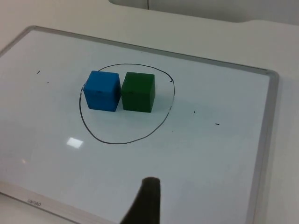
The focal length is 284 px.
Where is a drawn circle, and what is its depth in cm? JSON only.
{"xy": [94, 133], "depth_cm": 48.1}
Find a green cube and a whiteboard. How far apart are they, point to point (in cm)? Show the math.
Green cube: at (139, 91), depth ≈ 46.9 cm
Whiteboard: at (224, 154), depth ≈ 44.3 cm
Offset in the image plane ≈ 16.7 cm
Depth offset = 46.9 - 44.3 = 2.6 cm
Straight-line distance = sqrt(offset in the image plane^2 + depth offset^2) = sqrt(16.7^2 + 2.6^2) = 16.9 cm
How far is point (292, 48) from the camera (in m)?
0.62
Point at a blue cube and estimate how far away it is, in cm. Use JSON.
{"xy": [102, 91], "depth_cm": 47.5}
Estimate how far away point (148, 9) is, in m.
0.81
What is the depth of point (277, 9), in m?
0.68
